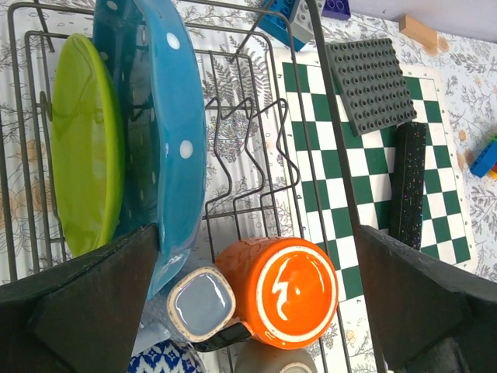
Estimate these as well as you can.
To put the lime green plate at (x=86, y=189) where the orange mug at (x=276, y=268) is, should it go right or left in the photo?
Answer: right
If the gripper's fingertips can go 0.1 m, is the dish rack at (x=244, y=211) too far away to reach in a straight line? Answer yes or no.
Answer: yes
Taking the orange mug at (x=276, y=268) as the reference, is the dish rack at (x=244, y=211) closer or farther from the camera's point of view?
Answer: farther
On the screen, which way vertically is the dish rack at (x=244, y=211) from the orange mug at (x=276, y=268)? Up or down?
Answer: up
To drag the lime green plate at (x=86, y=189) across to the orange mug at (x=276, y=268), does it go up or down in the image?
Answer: down
